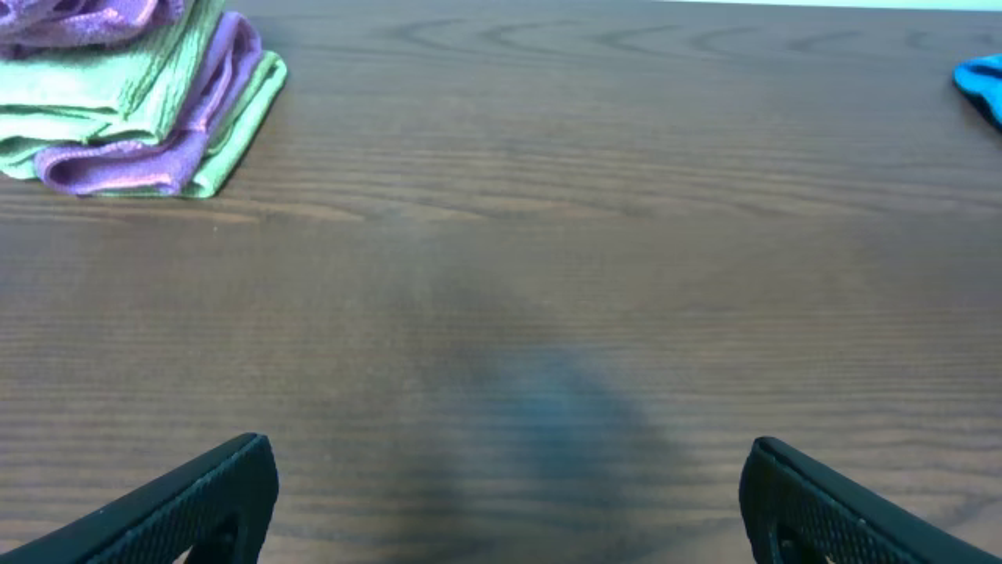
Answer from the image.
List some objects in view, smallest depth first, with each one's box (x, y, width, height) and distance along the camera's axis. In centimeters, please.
- green towel: [0, 0, 224, 179]; 26.4 cm
- green towel: [96, 52, 192, 147]; 33.0 cm
- purple towel: [34, 13, 229, 183]; 33.9 cm

